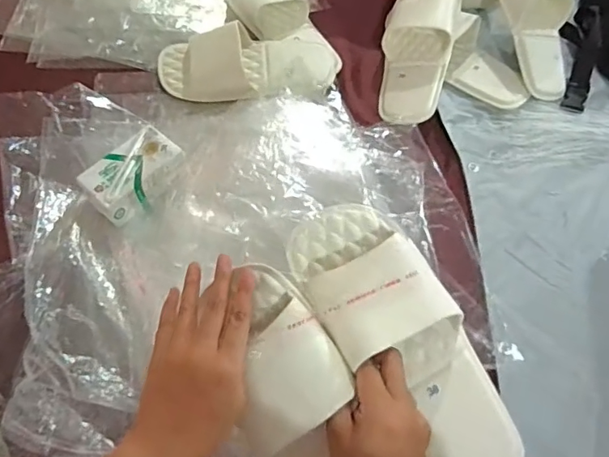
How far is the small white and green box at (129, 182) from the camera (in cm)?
58.9
